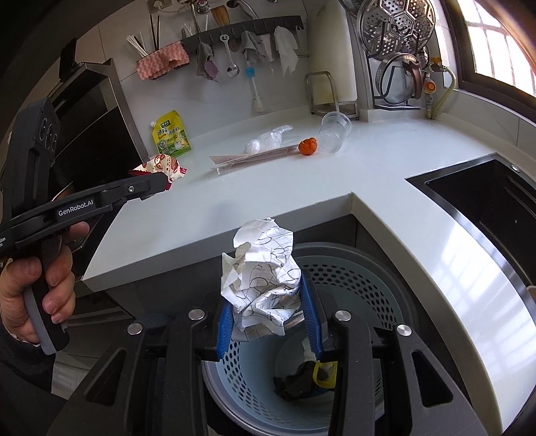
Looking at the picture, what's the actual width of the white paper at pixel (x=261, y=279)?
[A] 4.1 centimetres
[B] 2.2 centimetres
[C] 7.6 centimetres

[A]

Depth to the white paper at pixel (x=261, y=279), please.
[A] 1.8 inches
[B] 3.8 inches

[B]

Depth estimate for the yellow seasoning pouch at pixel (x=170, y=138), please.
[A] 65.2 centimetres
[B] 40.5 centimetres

[A]

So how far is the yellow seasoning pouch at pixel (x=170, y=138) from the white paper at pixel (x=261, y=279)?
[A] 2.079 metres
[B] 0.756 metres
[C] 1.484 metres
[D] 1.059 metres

[B]

